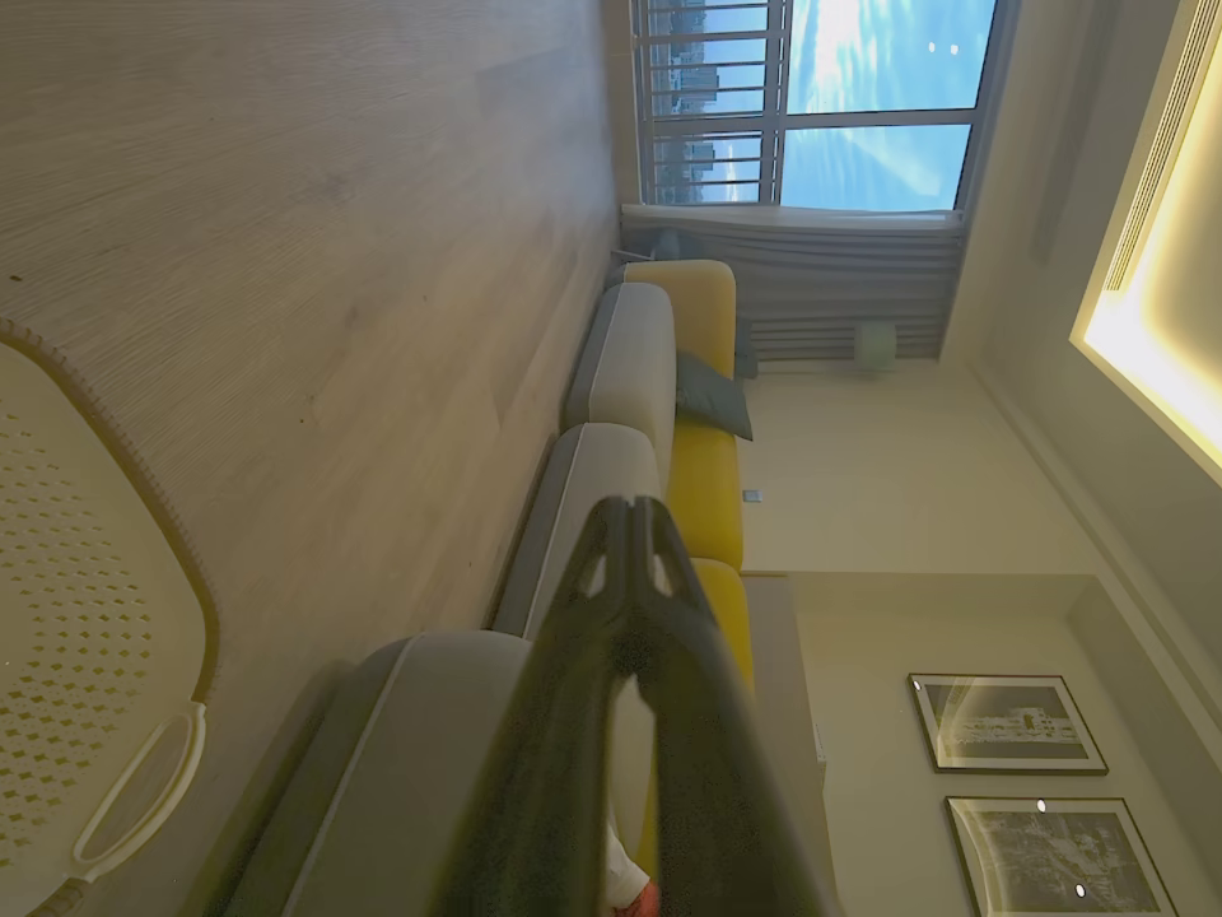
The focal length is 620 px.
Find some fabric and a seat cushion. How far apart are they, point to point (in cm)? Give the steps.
Fabric: pixel (834, 269), depth: about 379.5 cm
Seat cushion: pixel (704, 482), depth: about 265.0 cm
Offset in the image plane: about 152.5 cm
Depth offset = 379.5 - 265.0 = 114.5 cm
Total distance = sqrt(offset in the image plane^2 + depth offset^2) = sqrt(152.5^2 + 114.5^2) = 190.7 cm
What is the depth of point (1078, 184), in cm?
333.6
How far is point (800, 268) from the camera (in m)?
3.801
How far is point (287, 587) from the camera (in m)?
0.743
